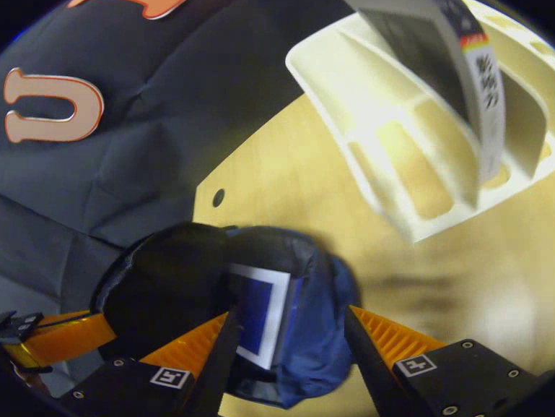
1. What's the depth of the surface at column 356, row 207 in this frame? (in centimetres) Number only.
32.4
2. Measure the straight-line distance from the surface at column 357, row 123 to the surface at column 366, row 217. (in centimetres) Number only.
16.8
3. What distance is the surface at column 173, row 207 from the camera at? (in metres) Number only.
0.727
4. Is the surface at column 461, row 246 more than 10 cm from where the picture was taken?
yes
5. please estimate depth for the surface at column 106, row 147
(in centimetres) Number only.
45.3
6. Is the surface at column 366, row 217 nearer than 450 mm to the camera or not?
yes
